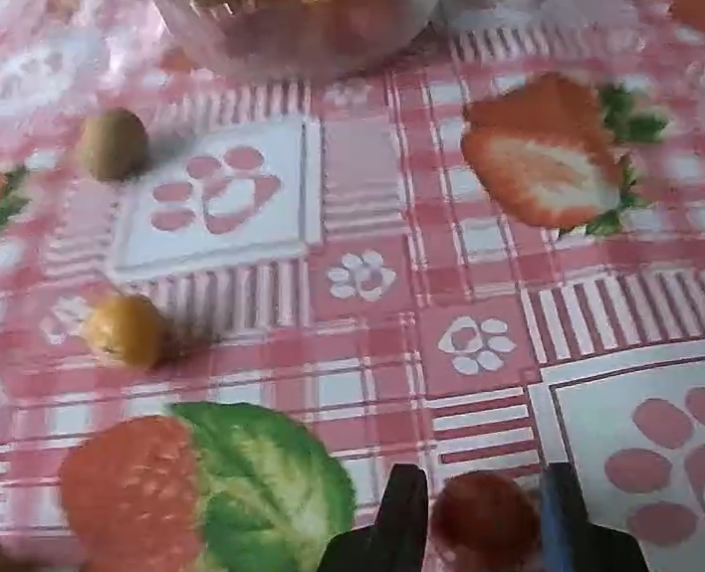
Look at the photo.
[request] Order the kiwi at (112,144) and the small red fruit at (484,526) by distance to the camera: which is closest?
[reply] the small red fruit
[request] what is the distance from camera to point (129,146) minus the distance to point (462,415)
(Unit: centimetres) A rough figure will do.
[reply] 7 cm
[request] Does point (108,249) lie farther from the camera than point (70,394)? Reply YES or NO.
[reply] YES
